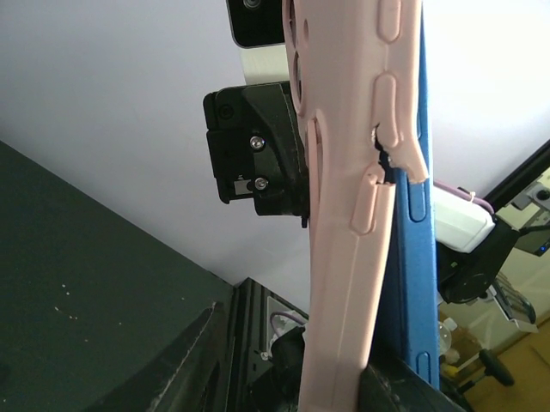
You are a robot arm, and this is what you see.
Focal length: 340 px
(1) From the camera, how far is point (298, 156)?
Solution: It's about 13.2 cm away.
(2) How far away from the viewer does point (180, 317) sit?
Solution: Roughly 58.0 cm.
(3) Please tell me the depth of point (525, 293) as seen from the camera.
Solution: Roughly 286.4 cm from the viewpoint.
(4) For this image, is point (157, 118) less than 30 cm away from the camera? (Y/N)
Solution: N
